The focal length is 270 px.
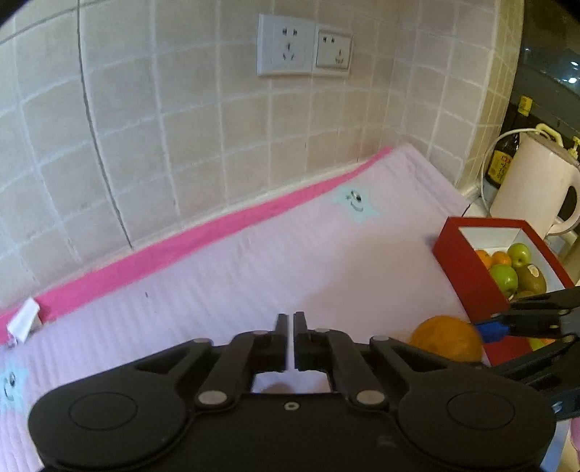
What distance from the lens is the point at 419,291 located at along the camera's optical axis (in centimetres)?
31.9

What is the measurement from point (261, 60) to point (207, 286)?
282 millimetres

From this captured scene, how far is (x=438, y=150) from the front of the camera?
434mm

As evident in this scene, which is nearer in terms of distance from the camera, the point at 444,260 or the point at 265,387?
the point at 265,387

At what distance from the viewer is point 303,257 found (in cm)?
34.7

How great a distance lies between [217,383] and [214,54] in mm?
314

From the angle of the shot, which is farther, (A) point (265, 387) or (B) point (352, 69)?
(B) point (352, 69)

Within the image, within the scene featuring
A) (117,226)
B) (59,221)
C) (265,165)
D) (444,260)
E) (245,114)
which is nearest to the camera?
(59,221)

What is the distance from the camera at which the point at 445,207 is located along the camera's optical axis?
1.424 ft

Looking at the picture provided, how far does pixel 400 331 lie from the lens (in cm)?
27.6

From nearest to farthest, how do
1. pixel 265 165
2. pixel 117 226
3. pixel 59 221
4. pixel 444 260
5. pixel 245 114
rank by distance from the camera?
pixel 59 221 → pixel 117 226 → pixel 245 114 → pixel 444 260 → pixel 265 165

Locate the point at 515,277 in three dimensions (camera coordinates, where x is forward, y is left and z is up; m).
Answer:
(0.284, -0.315, -0.032)

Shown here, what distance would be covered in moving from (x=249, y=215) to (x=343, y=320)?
0.195 metres

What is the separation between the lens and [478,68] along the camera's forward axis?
0.940 ft

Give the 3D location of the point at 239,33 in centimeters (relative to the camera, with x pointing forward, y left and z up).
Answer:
(23.1, 5.9, 25.4)

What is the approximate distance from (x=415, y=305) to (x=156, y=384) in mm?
308

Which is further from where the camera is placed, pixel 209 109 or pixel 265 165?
pixel 265 165

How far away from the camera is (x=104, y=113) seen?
19.8cm

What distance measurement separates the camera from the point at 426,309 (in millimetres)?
299

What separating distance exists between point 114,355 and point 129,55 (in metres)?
0.307

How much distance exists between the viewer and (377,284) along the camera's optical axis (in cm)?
32.4

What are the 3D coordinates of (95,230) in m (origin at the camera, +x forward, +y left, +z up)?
(0.264, 0.234, 0.029)

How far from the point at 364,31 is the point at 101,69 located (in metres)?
0.390
